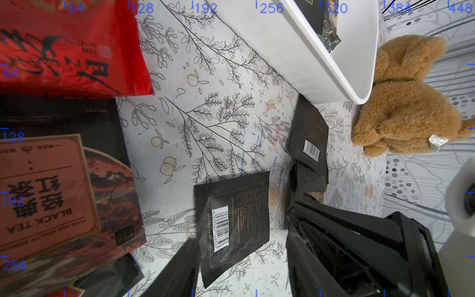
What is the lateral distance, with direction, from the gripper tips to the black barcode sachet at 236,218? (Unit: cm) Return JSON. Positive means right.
{"right_cm": -0.3}
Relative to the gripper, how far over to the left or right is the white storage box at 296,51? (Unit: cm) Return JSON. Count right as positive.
{"right_cm": 5.0}
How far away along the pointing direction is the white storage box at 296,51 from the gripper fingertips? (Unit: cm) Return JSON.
{"result_cm": 10.7}
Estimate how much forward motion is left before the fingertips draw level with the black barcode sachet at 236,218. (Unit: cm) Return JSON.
{"result_cm": 5.3}
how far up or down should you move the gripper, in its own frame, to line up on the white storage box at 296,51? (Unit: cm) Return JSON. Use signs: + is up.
{"up_cm": 9.4}
